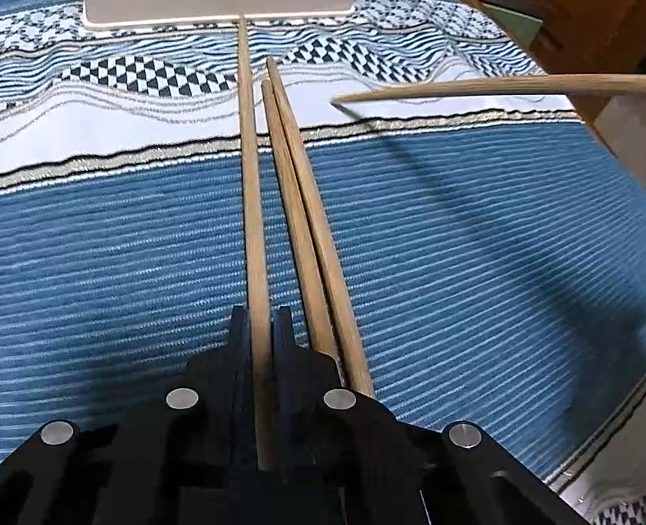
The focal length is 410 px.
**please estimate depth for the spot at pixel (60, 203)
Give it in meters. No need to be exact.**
It's about 0.13 m away.

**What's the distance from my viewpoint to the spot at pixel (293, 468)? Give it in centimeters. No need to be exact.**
Its depth is about 7 cm.

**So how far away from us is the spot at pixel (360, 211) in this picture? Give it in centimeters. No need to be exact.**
Around 17 cm.

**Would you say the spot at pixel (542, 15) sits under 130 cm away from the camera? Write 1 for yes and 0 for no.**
1

